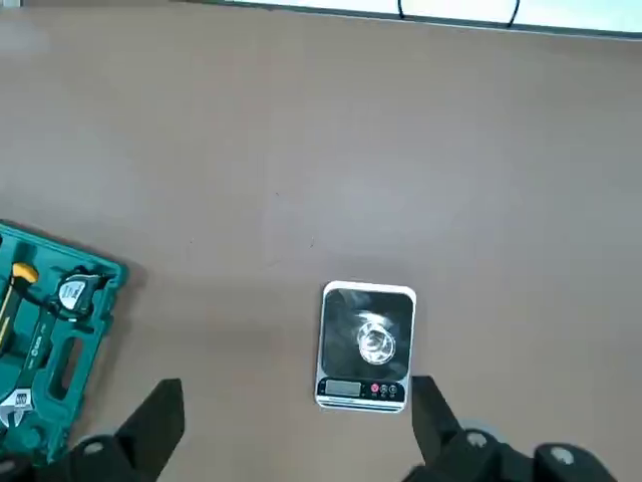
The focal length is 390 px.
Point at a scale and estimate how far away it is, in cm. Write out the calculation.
Location: (366, 316)
Edges: (359, 409), (370, 283)
Size in the image = √((370 − 359)² + (409 − 283)²) = 126 px
Actual size ≈ 20.2 cm
Distance from the camera = focal length × actual size ÷ size in the image = 390 × 20.2 ÷ 126 = 62.5 cm
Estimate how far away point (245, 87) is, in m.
0.63
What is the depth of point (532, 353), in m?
0.64
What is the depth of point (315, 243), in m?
0.63
